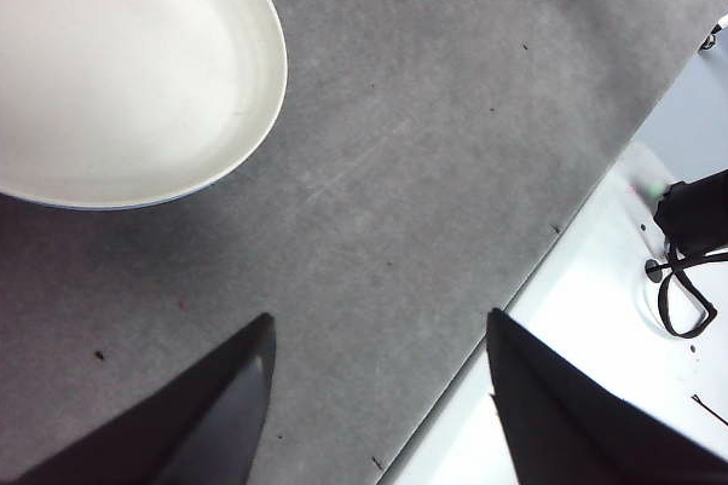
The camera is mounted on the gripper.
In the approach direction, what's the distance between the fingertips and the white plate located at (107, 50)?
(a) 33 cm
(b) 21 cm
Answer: (b)
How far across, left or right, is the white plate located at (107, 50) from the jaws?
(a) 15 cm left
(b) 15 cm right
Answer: (a)
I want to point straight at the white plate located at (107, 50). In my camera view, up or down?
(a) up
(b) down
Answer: (a)
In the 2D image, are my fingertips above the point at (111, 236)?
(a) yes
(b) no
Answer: (b)
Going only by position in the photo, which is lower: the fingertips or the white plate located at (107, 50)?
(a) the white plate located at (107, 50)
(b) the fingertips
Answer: (b)
